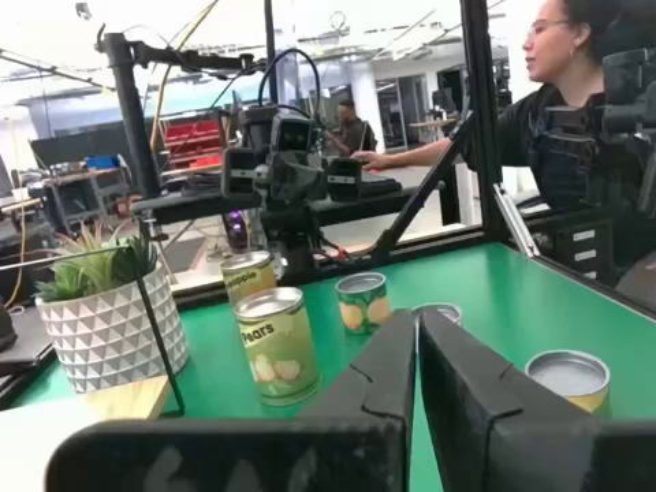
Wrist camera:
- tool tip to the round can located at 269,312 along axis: 26.4 cm
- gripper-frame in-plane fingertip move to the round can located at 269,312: Left by 10.7 cm, then down by 13.6 cm
